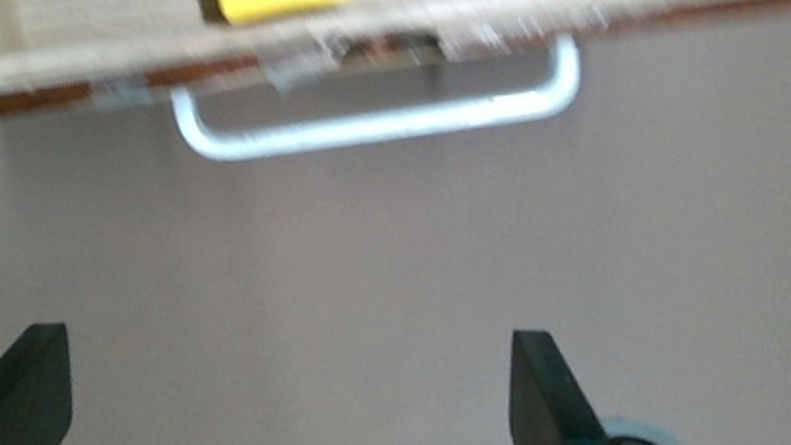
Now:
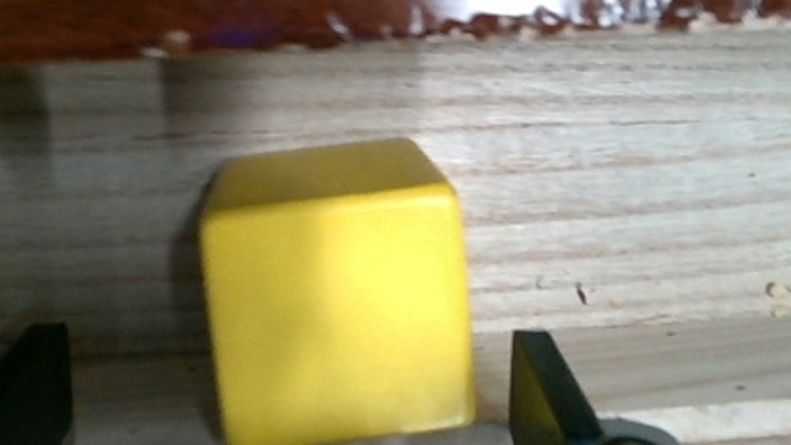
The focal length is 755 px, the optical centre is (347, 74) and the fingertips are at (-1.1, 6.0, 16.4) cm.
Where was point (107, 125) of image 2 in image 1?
out of view
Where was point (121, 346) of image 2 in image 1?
[170, 22]
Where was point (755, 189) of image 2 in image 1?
out of view
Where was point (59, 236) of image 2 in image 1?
out of view
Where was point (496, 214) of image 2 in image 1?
out of view
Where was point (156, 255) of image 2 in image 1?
out of view
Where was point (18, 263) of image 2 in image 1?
out of view
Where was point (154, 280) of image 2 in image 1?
out of view
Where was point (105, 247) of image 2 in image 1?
out of view
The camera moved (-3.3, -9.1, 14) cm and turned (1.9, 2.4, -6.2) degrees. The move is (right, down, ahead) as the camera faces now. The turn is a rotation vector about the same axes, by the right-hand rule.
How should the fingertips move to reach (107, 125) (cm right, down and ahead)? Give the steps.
In image 1: out of view, so can't triangulate
Estimated depth ≈ 18.5 cm
Right of the camera = (x - centre x) * depth / focal length = (107 - 347) * 18.5 / 755 = -5.9 cm
Down from the camera = (y - centre y) * depth / focal length = (125 - 74) * 18.5 / 755 = 1.2 cm
Offset = (right, down, depth) - fingertips = (-5.9, 1.2, 18.5) - (-1.1, 6.0, 16.4) = (-4.8, -4.8, 2.1) cm
Between the fingers? no
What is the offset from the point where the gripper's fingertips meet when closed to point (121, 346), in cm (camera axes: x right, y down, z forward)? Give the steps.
In image 1: (170, 22)
Lens distortion: small
Corrected for the turn = (170, 22) rotated by (-1.9, -2.4, 6.2) degrees = (142, 26)
Disparity in y = 26 - 346 = -320 px
Pixels from centre = 26 - 74 = -48 px
Depth = (focal length * move down - pixels from centre * move ahead) / disparity = (755 * (-9.1) - (-48) * 14) / (-320) = (-6870.5 - (-672)) / (-320) = -6198.5 / (-320) = 19.4 cm
Right of the camera = (x - centre x) * depth / focal length = (121 - 347) * 19.4 / 755 = -5.8 cm
Down from the camera = (y - centre y) * depth / focal length = (346 - 74) * 19.4 / 755 = 7.0 cm
Offset = (right, down, depth) - fingertips = (-5.8, 7.0, 19.4) - (-1.1, 6.0, 16.4) = (-4.7, 1.0, 3.0) cm
Between the fingers? no
